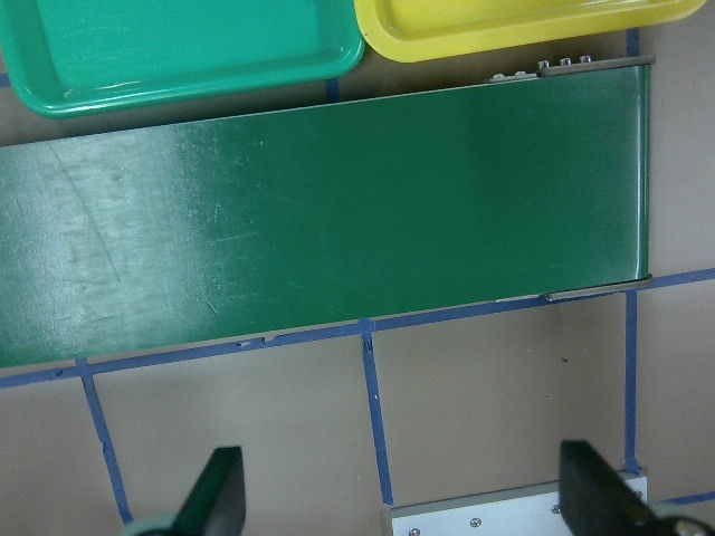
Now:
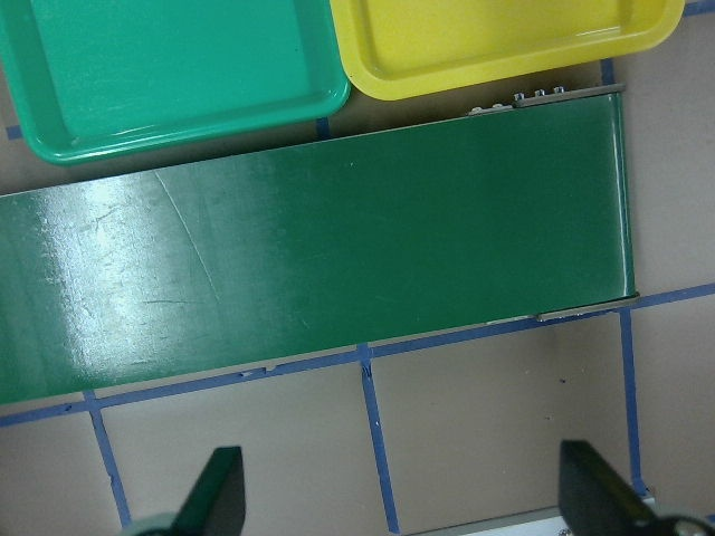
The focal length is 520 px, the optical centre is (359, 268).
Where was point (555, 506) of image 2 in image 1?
[549, 482]
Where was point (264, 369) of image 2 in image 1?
[262, 339]
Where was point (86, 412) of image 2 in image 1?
[78, 378]
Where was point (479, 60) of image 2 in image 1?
[501, 23]
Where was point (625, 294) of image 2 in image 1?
[636, 276]
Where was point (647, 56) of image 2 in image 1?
[675, 27]
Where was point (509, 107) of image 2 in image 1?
[533, 76]
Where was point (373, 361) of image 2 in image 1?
[375, 334]
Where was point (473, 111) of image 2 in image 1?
[494, 77]
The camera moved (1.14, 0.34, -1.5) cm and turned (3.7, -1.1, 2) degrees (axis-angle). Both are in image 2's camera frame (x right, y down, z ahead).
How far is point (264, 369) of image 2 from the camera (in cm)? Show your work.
Match in image 1: (262, 339)
Lens distortion: small
Without the rotation = (262, 339) rotated by (-3.7, 1.1, -2) degrees = (274, 376)
Disparity in x = 274 - 264 = 10 px
Pixels from centre = 274 - 359 = -85 px
Depth = (focal length * move right - pixels from centre * move ahead) / disparity = (520 * 1.14 - (-85) * (-1.5)) / 10 = (592.8 - 127.5) / 10 = 465.3 / 10 = 46.5 cm
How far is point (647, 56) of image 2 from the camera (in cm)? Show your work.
Match in image 1: (675, 27)
Lens distortion: small
Without the rotation = (675, 27) rotated by (-3.7, 1.1, -2) degrees = (672, 53)
Disparity in x = 672 - 647 = 25 px
Pixels from centre = 672 - 359 = 313 px
Depth = (focal length * move right - pixels from centre * move ahead) / disparity = (520 * 1.14 - 313 * (-1.5)) / 25 = (592.8 - (-469.5)) / 25 = 1062.3 / 25 = 42.5 cm
